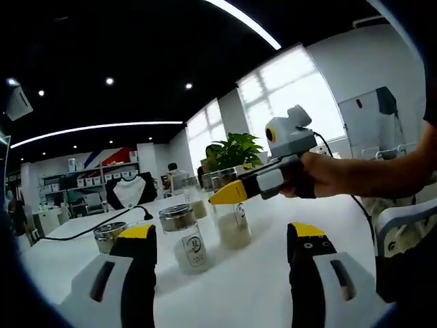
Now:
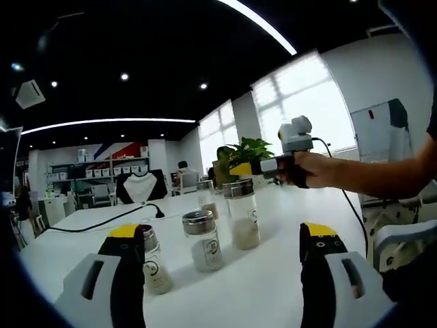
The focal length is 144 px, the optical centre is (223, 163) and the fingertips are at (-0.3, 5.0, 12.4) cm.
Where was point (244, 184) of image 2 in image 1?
[225, 173]
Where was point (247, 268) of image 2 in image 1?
[236, 270]
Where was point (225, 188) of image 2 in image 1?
[206, 178]
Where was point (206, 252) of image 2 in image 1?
[187, 251]
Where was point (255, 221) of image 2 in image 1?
[242, 215]
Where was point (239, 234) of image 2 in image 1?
[226, 231]
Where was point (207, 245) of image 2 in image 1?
[188, 242]
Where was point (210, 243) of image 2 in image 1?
[191, 240]
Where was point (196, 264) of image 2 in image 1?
[181, 265]
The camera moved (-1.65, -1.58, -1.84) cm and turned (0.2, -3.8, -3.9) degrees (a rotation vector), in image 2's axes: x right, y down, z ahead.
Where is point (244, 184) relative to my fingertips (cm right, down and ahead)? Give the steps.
Match in image 1: (225, 173)
Lens distortion: small
With the camera's turn undone = (225, 173) rotated by (-0.2, 3.8, 3.9) degrees = (234, 174)
Disparity in x = 234 - 244 = -10 px
Pixels from centre = 234 - 223 = 11 px
Depth = (focal length · move right - pixels from centre · move ahead) / disparity = (144 · (-1.65) - 11 · (-1.84)) / (-10) = (-237.6 - (-20.24)) / (-10) = -217.36 / (-10) = 21.7 cm
Right of the camera = (x - centre x) · depth / focal length = (244 - 223) · 21.7 / 144 = 3.2 cm
Down from the camera = (y - centre y) · depth / focal length = (184 - 163) · 21.7 / 144 = 3.2 cm
From the fingertips = (right, down, depth) - fingertips = (3.2, 3.2, 21.7) - (-0.3, 5.0, 12.4) = (3.5, -1.8, 9.3) cm
Between the fingers? no
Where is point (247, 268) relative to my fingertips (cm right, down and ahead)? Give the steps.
Match in image 1: (236, 270)
Lens distortion: too large to triangulate
Depth ≈ 15.8 cm
Right of the camera ≈ 3.4 cm
Down from the camera ≈ 14.6 cm
From the fingertips = (right, down, depth) - fingertips = (3.4, 14.6, 15.8) - (-0.3, 5.0, 12.4) = (3.7, 9.6, 3.4) cm
Between the fingers? no
